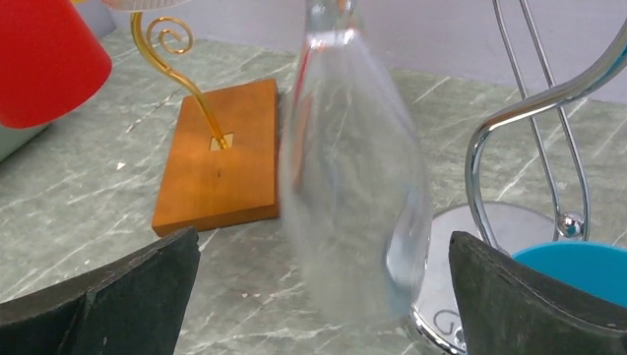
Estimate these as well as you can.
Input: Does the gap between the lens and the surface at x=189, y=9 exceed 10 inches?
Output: yes
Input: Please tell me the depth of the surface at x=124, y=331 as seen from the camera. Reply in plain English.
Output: 4.0 inches from the camera.
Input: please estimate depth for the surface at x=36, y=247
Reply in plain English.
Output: It's about 17.7 inches away.
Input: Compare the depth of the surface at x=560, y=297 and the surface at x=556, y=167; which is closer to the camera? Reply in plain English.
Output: That would be the surface at x=560, y=297.
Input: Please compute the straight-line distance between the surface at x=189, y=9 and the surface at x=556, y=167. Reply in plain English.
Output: My estimate is 22.8 inches.
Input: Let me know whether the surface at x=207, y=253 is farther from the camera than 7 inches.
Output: yes
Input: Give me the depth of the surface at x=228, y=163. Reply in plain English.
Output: It's 17.7 inches away.
